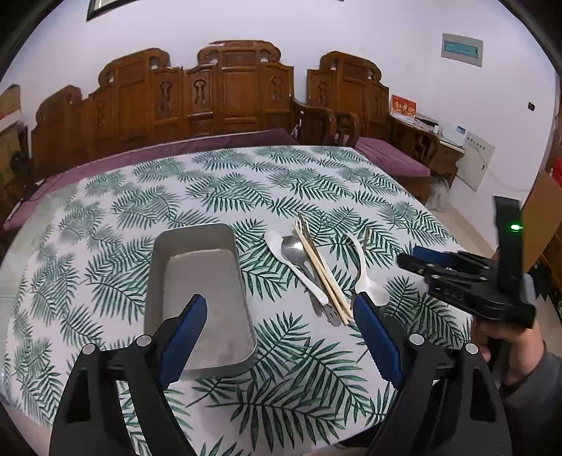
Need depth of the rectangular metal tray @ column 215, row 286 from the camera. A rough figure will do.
30 cm
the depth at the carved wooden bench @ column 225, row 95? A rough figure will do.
108 cm
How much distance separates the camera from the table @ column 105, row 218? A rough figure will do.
39 cm
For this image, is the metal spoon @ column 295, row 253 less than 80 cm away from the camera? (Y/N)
Y
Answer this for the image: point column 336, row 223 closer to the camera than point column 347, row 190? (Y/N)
Y
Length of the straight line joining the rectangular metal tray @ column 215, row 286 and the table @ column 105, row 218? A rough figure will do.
36 cm
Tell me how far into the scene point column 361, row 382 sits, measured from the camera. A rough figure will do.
21 cm
